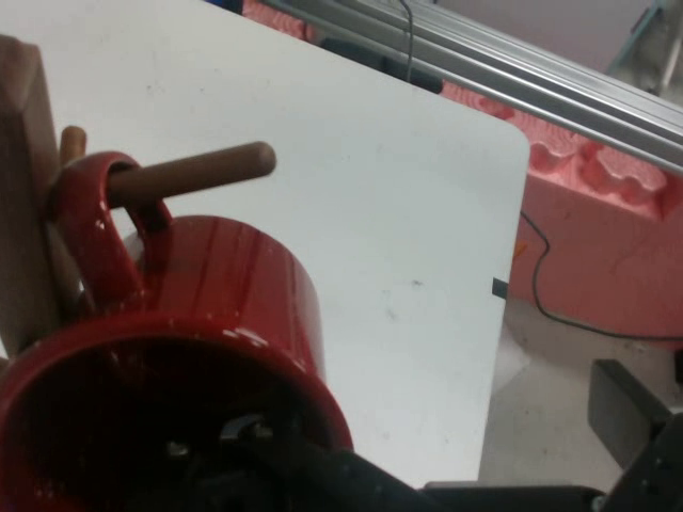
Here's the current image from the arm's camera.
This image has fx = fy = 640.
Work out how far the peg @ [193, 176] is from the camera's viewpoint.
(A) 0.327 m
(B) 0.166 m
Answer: (B)
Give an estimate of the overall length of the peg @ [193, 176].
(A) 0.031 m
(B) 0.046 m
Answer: (B)
